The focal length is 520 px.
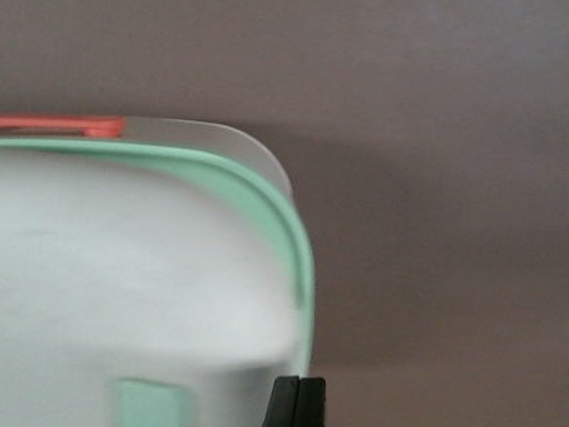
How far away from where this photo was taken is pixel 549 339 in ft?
1.38

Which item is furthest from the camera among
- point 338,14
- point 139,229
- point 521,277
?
point 521,277

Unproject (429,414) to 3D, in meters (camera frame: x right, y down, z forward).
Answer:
(0.124, 0.172, 0.435)

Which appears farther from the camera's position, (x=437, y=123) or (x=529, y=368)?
(x=529, y=368)

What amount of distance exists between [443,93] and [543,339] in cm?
22.6

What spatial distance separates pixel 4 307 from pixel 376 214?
0.27 meters

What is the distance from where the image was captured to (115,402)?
17.1 cm

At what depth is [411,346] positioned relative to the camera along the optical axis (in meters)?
0.42

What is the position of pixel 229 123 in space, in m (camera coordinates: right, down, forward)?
(-0.037, -0.062, 0.366)

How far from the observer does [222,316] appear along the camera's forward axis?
0.16m

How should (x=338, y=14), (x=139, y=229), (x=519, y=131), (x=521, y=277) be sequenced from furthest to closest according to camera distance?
(x=521, y=277) > (x=519, y=131) > (x=338, y=14) > (x=139, y=229)

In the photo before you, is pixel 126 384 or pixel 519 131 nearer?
pixel 126 384

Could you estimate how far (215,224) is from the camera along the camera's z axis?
6.44 inches

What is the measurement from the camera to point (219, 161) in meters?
0.17

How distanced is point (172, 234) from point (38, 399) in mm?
71

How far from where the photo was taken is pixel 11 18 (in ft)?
1.14

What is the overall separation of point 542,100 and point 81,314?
341 millimetres

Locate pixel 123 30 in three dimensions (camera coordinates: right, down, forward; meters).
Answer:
(-0.104, -0.119, 0.349)

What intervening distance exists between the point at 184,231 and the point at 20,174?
0.05m

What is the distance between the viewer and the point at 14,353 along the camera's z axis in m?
0.17

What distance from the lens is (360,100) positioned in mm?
363

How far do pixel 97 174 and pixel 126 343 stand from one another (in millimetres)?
53

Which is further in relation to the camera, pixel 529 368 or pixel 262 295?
pixel 529 368
